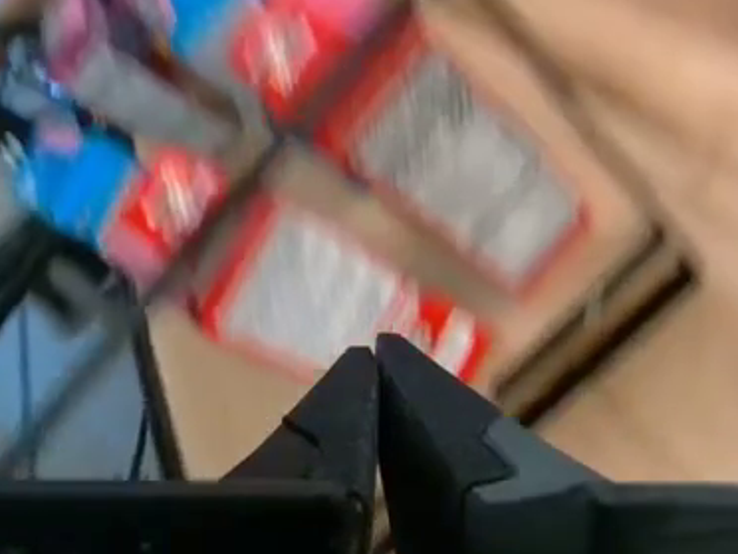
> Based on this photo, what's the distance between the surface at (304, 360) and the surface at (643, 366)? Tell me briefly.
Roughly 0.135 meters.
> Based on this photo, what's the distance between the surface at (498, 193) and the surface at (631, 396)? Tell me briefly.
Roughly 0.105 meters.
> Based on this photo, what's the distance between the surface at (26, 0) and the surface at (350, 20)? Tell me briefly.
Roughly 0.975 meters.
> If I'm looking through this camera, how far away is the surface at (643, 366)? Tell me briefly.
0.259 meters.
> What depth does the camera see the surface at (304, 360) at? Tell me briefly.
Estimated at 0.211 meters.
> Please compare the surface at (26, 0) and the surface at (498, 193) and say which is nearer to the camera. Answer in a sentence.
That's the surface at (498, 193).
